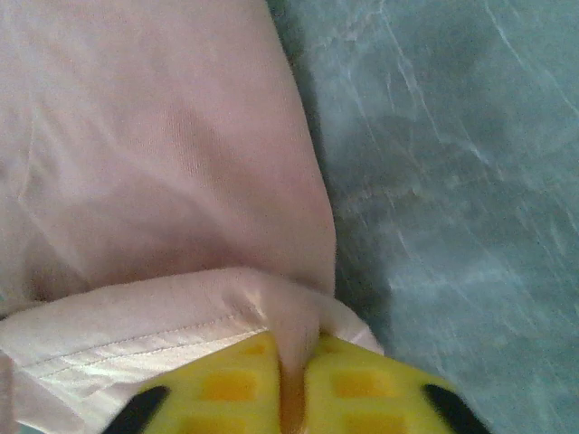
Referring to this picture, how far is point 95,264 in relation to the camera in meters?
0.16

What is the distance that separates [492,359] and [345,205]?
0.08 m

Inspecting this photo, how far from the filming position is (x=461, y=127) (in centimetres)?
10.2

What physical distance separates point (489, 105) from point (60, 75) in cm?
14.8

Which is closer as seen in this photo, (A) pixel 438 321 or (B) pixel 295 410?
(B) pixel 295 410

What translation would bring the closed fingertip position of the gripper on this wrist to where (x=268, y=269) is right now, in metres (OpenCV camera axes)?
(-0.009, -0.015, 0.032)

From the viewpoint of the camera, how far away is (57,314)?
0.424ft

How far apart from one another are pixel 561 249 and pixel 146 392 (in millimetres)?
119

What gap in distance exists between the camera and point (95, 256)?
0.511 feet

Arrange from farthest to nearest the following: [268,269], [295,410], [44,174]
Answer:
[44,174]
[268,269]
[295,410]

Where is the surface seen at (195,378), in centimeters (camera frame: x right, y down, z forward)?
(-1.8, 3.1, 6.7)

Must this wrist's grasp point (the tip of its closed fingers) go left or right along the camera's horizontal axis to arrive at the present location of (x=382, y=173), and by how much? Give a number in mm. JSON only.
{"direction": "right", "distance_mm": 29}

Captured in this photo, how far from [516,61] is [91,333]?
15.5 centimetres

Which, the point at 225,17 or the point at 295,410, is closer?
the point at 295,410

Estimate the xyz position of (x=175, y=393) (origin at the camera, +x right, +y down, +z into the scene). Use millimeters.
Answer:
(-21, 32, 62)

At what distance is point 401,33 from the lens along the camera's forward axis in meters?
0.10

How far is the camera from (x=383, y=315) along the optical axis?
138mm

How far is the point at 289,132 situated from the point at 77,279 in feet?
0.41

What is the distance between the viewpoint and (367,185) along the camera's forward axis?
0.12 m

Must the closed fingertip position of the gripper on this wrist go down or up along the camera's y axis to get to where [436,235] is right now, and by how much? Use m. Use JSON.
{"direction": "up", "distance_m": 0.028}

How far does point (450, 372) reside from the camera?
13.9 cm

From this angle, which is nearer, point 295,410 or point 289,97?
point 295,410

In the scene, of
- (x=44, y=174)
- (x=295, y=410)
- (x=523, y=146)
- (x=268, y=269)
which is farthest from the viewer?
(x=44, y=174)

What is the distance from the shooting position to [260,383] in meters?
0.07

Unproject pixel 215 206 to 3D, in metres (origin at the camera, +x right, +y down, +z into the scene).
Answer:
(-0.028, -0.003, 0.126)

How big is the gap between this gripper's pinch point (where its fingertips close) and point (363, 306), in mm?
54
